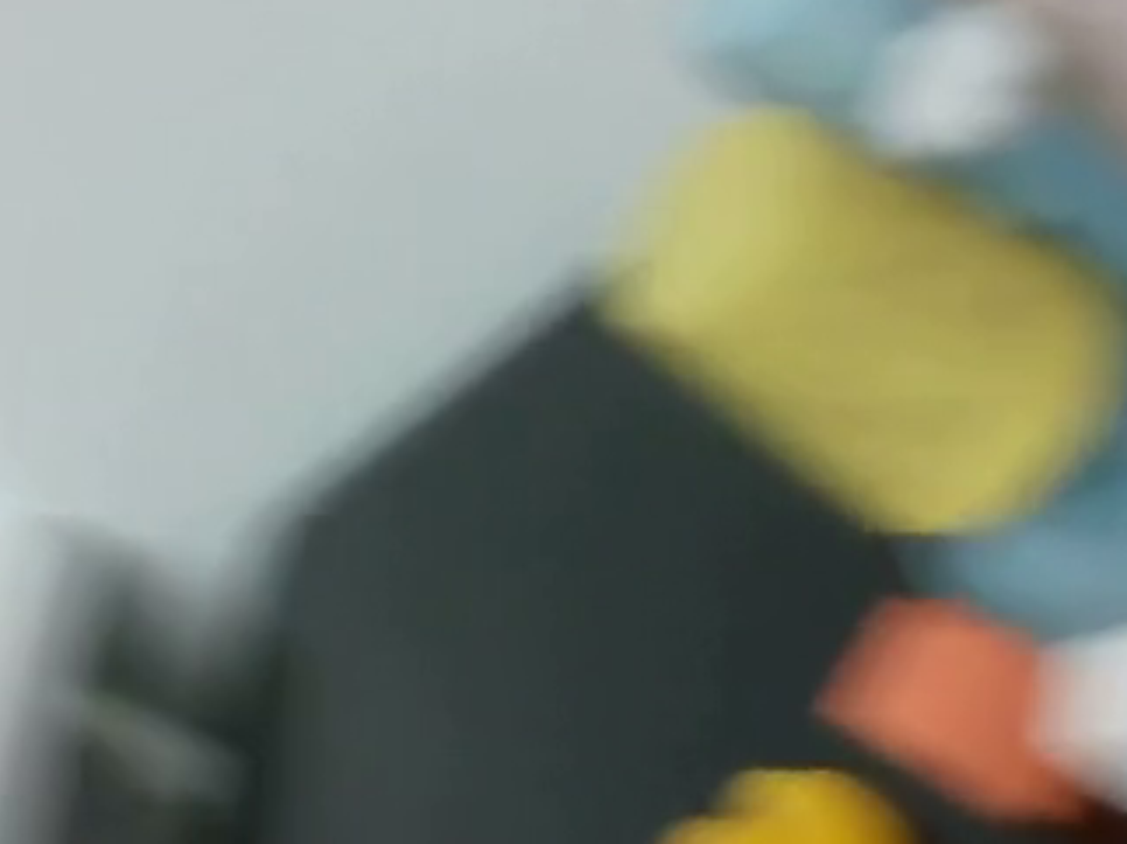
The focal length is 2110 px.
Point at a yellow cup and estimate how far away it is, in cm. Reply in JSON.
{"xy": [915, 351], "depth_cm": 36.3}
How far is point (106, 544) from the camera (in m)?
0.98
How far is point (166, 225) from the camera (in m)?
0.81
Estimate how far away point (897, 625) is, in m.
0.49
